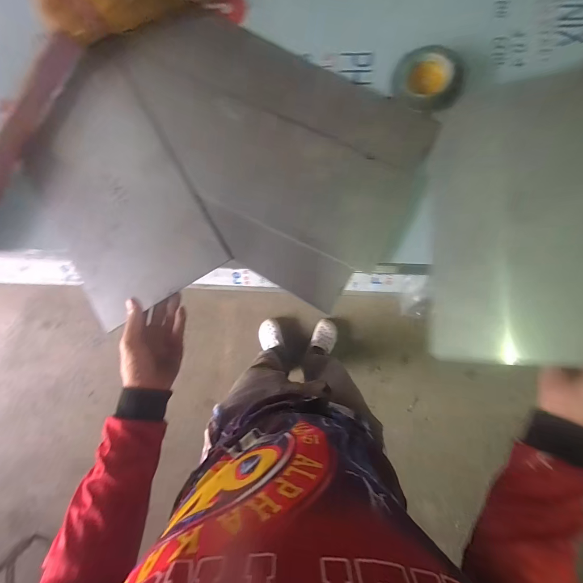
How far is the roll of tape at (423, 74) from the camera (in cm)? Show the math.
Endpoints: (392, 78), (464, 78)
Physical size ≈ 10.3 cm
Size in pixels = 464 − 392 = 72 px
Focal length ≈ 290 px
Depth = focal length × physical size ÷ size in pixels = 290 × 10.3 ÷ 72 = 41.5 cm
